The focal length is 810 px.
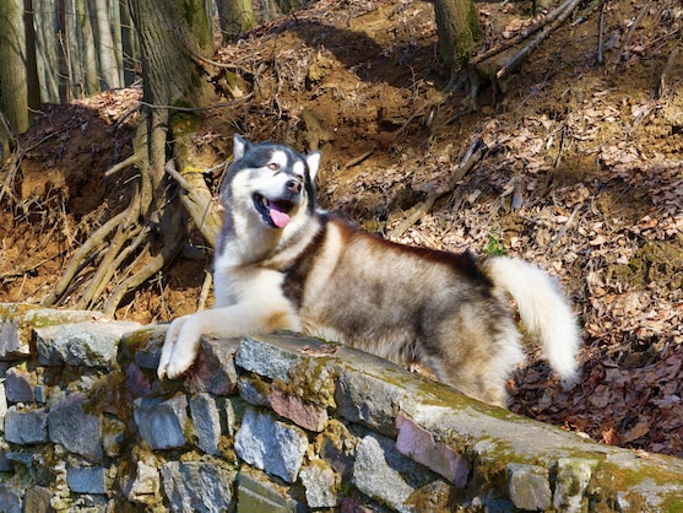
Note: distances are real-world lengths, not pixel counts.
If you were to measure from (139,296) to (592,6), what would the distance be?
5.41 metres

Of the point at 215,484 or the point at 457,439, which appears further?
the point at 215,484

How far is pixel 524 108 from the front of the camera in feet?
24.6

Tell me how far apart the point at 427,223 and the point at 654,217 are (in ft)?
6.45

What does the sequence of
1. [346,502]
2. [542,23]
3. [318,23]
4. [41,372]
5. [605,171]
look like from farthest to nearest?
[318,23], [542,23], [605,171], [41,372], [346,502]

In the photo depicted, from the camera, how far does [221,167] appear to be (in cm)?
829

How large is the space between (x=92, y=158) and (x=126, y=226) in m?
1.90

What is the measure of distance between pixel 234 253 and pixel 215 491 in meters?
1.31

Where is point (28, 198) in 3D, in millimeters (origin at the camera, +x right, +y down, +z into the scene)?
(-3903, -727, 10117)

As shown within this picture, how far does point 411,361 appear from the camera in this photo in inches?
162

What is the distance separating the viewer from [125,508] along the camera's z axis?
4.75m

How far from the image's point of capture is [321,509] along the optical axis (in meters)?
3.59

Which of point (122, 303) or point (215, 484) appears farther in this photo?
point (122, 303)

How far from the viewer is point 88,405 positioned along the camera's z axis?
4.97 metres

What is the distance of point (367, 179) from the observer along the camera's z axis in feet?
26.0

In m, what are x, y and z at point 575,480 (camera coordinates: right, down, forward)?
(0.73, 0.69, 2.51)

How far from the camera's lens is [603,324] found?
5501mm

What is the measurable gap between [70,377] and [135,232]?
140 inches

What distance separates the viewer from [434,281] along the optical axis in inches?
162

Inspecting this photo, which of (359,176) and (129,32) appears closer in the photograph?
(359,176)

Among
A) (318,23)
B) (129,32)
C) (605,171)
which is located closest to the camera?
(605,171)

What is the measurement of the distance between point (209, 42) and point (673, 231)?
17.4 ft

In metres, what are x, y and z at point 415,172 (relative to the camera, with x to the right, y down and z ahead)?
(0.70, -0.80, 7.70)
